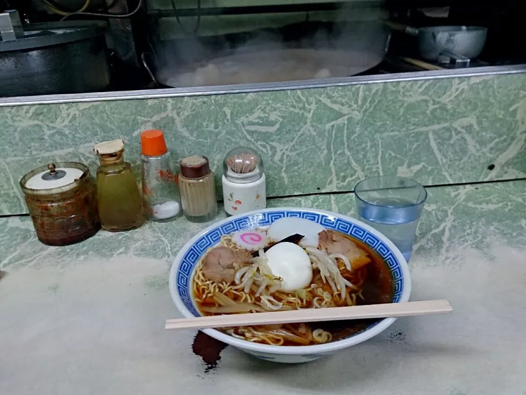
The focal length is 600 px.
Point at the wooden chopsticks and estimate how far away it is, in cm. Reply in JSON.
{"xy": [313, 314], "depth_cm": 48.9}
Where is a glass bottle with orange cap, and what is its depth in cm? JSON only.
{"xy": [158, 178], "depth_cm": 67.3}
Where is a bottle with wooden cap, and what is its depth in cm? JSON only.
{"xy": [117, 189], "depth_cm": 65.3}
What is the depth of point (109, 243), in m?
0.66
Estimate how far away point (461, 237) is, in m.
0.65
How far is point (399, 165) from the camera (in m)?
0.72
